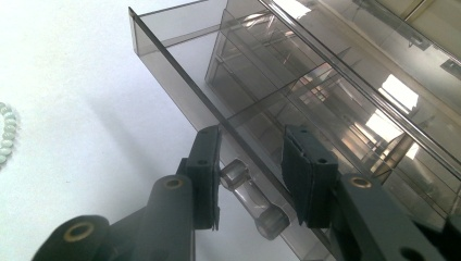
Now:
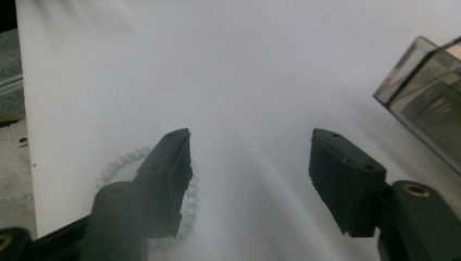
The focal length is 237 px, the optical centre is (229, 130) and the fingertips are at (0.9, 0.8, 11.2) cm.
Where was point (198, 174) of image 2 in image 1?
[20, 123]
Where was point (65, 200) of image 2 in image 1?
out of view
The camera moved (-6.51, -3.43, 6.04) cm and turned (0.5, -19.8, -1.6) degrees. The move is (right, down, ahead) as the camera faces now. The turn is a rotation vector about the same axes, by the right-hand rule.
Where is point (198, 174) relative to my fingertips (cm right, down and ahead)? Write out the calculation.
In image 1: (20, 123)
Lens distortion: small
Corrected for the turn = (20, 123) rotated by (-0.5, 19.8, 1.6) degrees = (135, 123)
Parallax in x = 135 - 198 = -63 px
Pixels from centre = 135 - 229 = -94 px
Depth = (focal length × move right - pixels from centre × move ahead) / parallax = (237 × (-6.51) - (-94) × 6.04) / (-63) = (-1542.87 - (-567.76)) / (-63) = -975.11 / (-63) = 15.5 cm
Right of the camera = (x - centre x) × depth / focal length = (198 - 229) × 15.5 / 237 = -2.0 cm
Down from the camera = (y - centre y) × depth / focal length = (174 - 130) × 15.5 / 237 = 2.9 cm
Offset = (right, down, depth) - fingertips = (-2.0, 2.9, 15.5) - (0.9, 0.8, 11.2) = (-2.9, 2.1, 4.3) cm
Between the fingers? no
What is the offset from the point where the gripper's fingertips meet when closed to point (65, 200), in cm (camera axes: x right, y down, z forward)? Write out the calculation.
In image 1: out of view, so can't triangulate
Depth by eye ≈ 14.5 cm
Right of the camera = (x - centre x) × depth / focal length = (65 - 229) × 14.5 / 237 = -10.0 cm
Down from the camera = (y - centre y) × depth / focal length = (200 - 130) × 14.5 / 237 = 4.3 cm
Offset = (right, down, depth) - fingertips = (-10.0, 4.3, 14.5) - (0.9, 0.8, 11.2) = (-10.9, 3.5, 3.3) cm
Between the fingers? no
